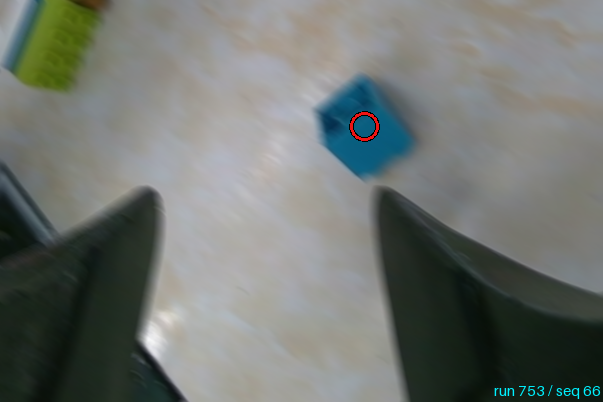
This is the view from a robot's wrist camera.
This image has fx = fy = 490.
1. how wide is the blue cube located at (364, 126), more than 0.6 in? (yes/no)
yes
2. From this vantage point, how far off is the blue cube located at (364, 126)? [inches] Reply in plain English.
The camera sees the blue cube located at (364, 126) at a depth of 8.7 in.
